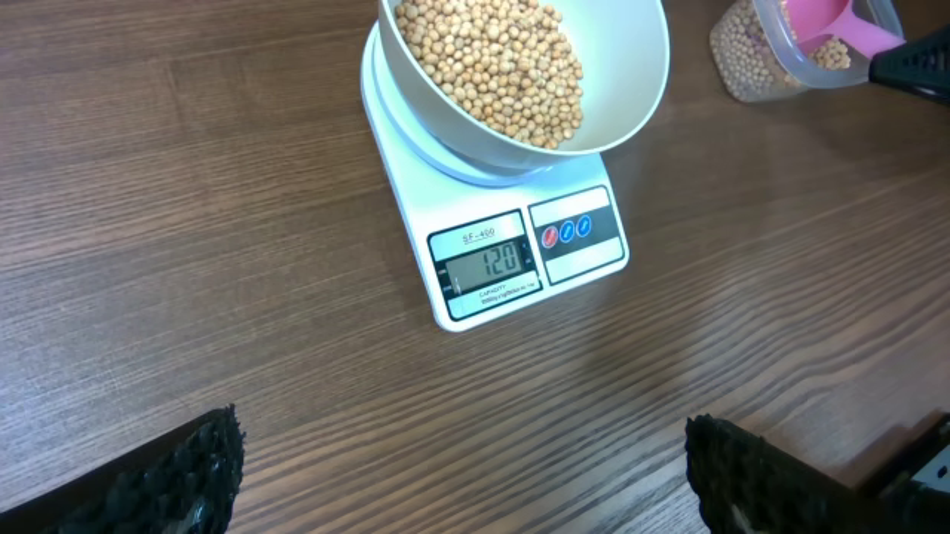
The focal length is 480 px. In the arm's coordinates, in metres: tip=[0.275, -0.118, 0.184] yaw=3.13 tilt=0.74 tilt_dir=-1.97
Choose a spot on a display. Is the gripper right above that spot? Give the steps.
Display: at (493, 264)
Going straight down, the gripper lands at: (362, 395)
Gap right in the image: about 0.073 m
Gap up in the image: about 0.080 m
Image right, in the arm's axes = (cos(yaw), sin(yaw)) = (cos(3.13), sin(3.13)) = (-1.000, 0.012)
Image up, in the arm's axes = (-sin(yaw), cos(yaw)) = (-0.012, -1.000)
Move = gap right * image right + gap up * image up = 0.073 * (-1.000, 0.012) + 0.080 * (-0.012, -1.000) = (-0.074, -0.079) m
Goal = tip + move = (0.275, -0.118) + (-0.074, -0.079) = (0.201, -0.197) m
Distance to move = sqrt((-0.074)^2 + (-0.079)^2) = 0.108 m
Lined up (within 0.02 m)? 0.108 >= 0.02, so no
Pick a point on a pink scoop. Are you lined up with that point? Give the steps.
Pink scoop: at (858, 31)
Going straight down, the gripper lands at: (362, 395)
Gap right in the image: about 0.325 m
Gap up in the image: about 0.258 m
Image right, in the arm's axes = (cos(yaw), sin(yaw)) = (cos(3.13), sin(3.13)) = (-1.000, 0.012)
Image up, in the arm's axes = (-sin(yaw), cos(yaw)) = (-0.012, -1.000)
Move = gap right * image right + gap up * image up = 0.325 * (-1.000, 0.012) + 0.258 * (-0.012, -1.000) = (-0.328, -0.254) m
Goal = tip + move = (0.275, -0.118) + (-0.328, -0.254) = (-0.053, -0.372) m
Distance to move = sqrt((-0.328)^2 + (-0.254)^2) = 0.415 m
Lined up (within 0.02 m)? 0.415 >= 0.02, so no
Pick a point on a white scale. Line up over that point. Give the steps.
White scale: at (515, 242)
Going straight down, the gripper lands at: (362, 395)
Gap right in the image: about 0.088 m
Gap up in the image: about 0.096 m
Image right, in the arm's axes = (cos(yaw), sin(yaw)) = (cos(3.13), sin(3.13)) = (-1.000, 0.012)
Image up, in the arm's axes = (-sin(yaw), cos(yaw)) = (-0.012, -1.000)
Move = gap right * image right + gap up * image up = 0.088 * (-1.000, 0.012) + 0.096 * (-0.012, -1.000) = (-0.089, -0.095) m
Goal = tip + move = (0.275, -0.118) + (-0.089, -0.095) = (0.186, -0.213) m
Distance to move = sqrt((-0.089)^2 + (-0.095)^2) = 0.130 m
Lined up to begin with (within 0.02 m)? 0.130 >= 0.02, so no
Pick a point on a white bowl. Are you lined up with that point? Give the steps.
White bowl: at (615, 28)
Going straight down, the gripper lands at: (362, 395)
Gap right in the image: about 0.132 m
Gap up in the image: about 0.225 m
Image right, in the arm's axes = (cos(yaw), sin(yaw)) = (cos(3.13), sin(3.13)) = (-1.000, 0.012)
Image up, in the arm's axes = (-sin(yaw), cos(yaw)) = (-0.012, -1.000)
Move = gap right * image right + gap up * image up = 0.132 * (-1.000, 0.012) + 0.225 * (-0.012, -1.000) = (-0.135, -0.223) m
Goal = tip + move = (0.275, -0.118) + (-0.135, -0.223) = (0.140, -0.341) m
Distance to move = sqrt((-0.135)^2 + (-0.223)^2) = 0.261 m
Lined up (within 0.02 m)? 0.261 >= 0.02, so no
